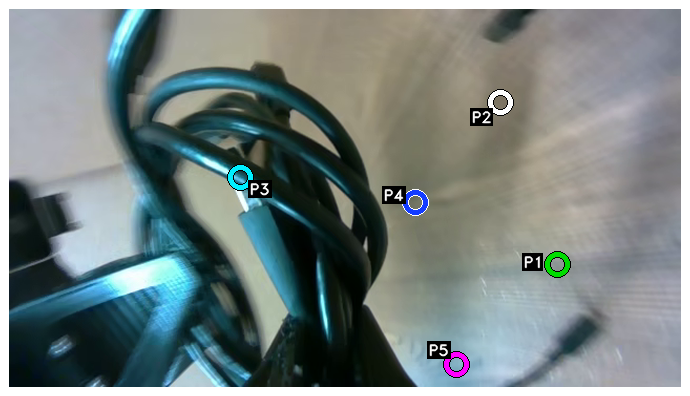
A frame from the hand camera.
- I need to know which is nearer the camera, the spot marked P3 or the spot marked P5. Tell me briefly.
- The nearer one is the spot marked P3.
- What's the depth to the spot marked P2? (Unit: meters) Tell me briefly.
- That's 0.206 metres.
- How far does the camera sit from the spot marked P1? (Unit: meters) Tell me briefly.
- Estimated at 0.211 metres.
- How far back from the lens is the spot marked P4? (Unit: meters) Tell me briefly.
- About 0.326 metres.
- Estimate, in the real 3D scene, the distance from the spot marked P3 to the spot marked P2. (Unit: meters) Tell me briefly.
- It comes to 0.183 metres.
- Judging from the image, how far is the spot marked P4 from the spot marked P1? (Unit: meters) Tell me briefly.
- Approximately 0.137 metres.
